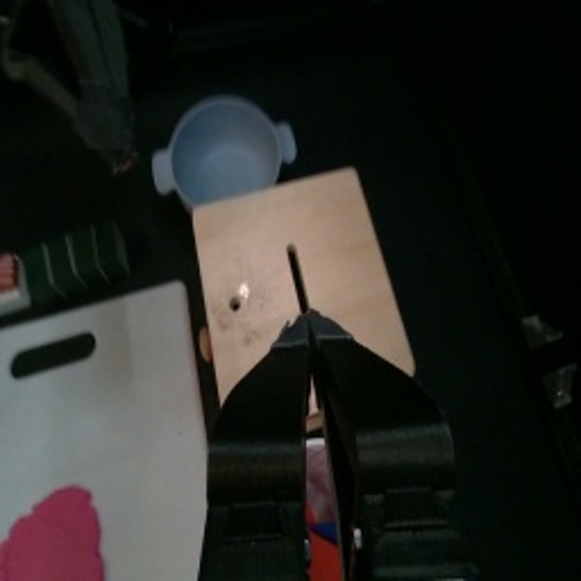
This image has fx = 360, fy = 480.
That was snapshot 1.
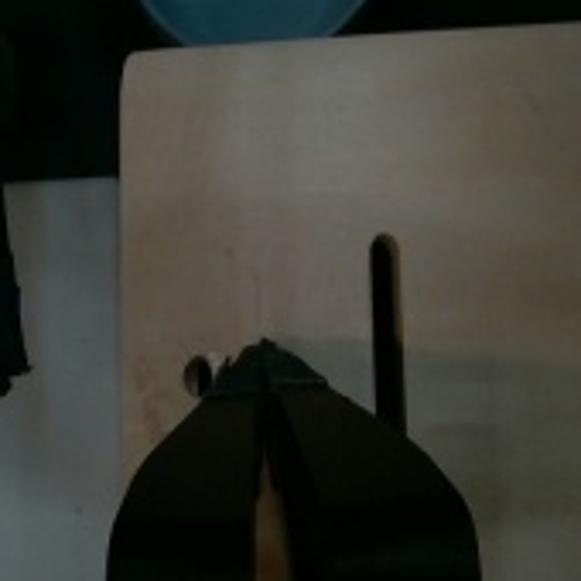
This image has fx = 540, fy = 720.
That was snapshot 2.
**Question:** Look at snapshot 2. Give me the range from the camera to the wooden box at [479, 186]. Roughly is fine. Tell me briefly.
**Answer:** That's 6 inches.

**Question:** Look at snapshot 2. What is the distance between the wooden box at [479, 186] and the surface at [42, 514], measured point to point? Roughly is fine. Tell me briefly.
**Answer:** Somewhere around 8 inches.

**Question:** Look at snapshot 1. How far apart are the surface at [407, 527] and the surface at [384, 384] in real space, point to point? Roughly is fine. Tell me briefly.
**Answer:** ~1 inch

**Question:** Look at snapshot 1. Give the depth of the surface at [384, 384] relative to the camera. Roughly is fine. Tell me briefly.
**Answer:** 3 inches, roughly.

